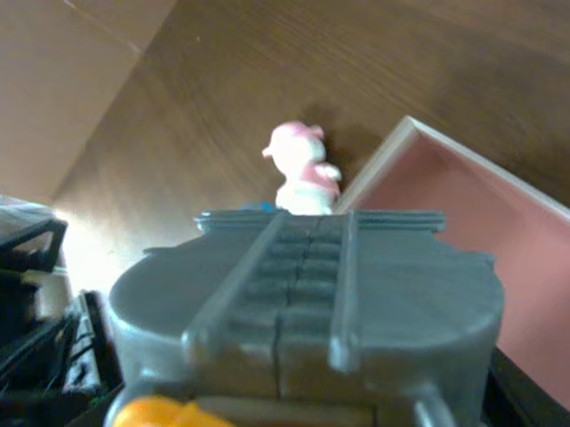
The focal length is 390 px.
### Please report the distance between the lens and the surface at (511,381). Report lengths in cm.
About 6.3 centimetres from the camera.

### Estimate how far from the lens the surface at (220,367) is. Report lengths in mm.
Somewhere near 53 millimetres.

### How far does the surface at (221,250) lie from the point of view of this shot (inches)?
It's roughly 3.0 inches from the lens.

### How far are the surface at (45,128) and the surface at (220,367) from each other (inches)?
Around 36.9 inches, point to point.

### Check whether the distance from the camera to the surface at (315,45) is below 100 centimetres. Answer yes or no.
Yes.

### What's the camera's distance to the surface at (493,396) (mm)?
Its depth is about 61 millimetres.

